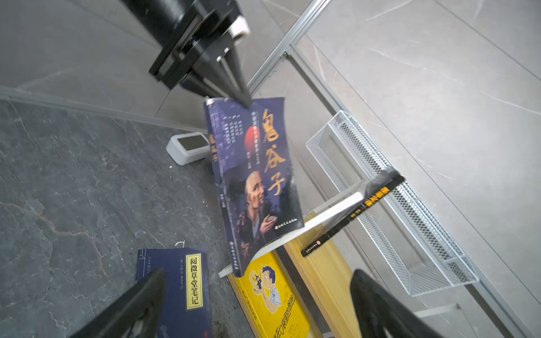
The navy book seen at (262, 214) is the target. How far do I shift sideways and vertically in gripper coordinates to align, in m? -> Move 0.008 meters to the right and 0.093 meters down.
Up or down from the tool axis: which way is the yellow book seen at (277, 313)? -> Go down.
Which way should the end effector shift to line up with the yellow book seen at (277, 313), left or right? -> Right.
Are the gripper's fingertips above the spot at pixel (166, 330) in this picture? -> Yes.
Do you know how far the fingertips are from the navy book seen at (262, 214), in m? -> My estimate: 0.184 meters.
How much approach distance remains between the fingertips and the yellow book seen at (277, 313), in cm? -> It's 18.9 centimeters.
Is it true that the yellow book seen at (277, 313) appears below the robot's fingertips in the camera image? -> Yes.
